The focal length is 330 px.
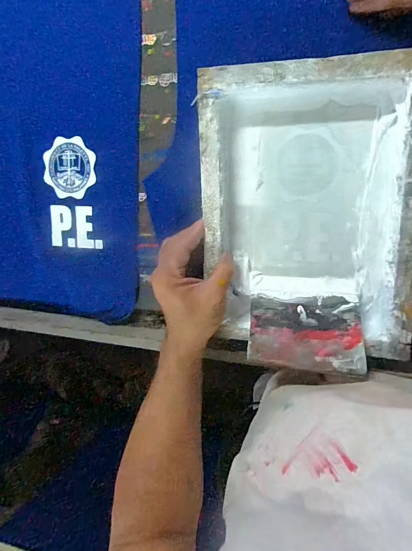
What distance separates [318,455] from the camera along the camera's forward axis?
334 millimetres

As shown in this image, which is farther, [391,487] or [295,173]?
[295,173]

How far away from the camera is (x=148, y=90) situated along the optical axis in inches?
16.96

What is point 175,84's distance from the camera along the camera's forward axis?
421mm

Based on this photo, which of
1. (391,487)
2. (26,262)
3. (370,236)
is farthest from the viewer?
(26,262)

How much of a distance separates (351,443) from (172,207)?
0.347 m

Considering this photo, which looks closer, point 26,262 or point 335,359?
point 335,359

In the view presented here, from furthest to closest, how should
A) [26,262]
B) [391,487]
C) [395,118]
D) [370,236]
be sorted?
[26,262] > [370,236] > [395,118] > [391,487]

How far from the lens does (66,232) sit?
0.518 m

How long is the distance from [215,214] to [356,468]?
288mm

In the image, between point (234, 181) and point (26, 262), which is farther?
point (26, 262)

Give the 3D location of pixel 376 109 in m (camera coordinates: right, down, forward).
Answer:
(0.192, -0.188, 0.359)

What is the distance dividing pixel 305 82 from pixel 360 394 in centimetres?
33.3

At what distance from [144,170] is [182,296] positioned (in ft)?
0.647

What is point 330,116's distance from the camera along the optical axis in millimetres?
371

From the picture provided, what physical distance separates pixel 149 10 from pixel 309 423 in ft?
1.776

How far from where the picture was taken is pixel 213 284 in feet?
1.287

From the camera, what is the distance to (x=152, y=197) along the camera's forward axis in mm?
467

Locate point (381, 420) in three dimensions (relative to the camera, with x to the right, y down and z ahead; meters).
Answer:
(0.164, 0.133, 0.324)

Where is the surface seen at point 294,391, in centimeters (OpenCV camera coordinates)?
(10.5, 13.6, 41.0)

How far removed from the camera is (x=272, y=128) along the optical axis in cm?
39.2

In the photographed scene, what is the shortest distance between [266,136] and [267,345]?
25.4 cm

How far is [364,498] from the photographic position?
0.287 metres
